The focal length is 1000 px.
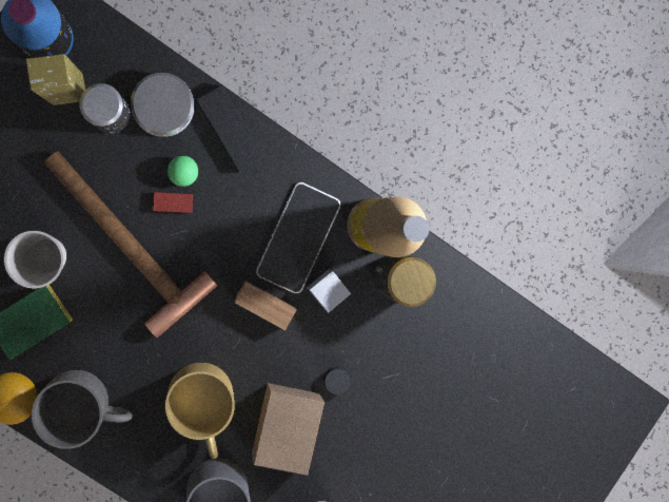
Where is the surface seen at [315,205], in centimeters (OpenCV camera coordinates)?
(-2.7, -6.5, 141.8)

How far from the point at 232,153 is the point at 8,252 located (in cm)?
32.5

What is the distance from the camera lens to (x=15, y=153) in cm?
137.1

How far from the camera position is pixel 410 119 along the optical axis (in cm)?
215.0

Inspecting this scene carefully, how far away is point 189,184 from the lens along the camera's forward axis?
4.510 feet

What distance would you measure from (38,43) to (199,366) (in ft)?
1.56

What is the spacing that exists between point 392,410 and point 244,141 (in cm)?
44.1

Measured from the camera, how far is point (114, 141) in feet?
4.55

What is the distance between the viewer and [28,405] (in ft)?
4.38

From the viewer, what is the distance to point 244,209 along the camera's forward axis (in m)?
1.41

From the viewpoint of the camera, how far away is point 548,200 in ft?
7.21

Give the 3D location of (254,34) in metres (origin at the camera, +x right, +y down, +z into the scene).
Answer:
(-0.168, -0.455, 2.101)

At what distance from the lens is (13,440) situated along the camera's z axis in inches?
81.59

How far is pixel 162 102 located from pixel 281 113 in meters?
0.77

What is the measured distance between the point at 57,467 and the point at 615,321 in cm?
124.9

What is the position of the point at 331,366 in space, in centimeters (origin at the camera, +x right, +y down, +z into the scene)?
(-0.5, 16.6, 143.9)

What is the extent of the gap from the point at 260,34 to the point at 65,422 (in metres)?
1.02

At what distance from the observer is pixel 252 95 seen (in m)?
2.11
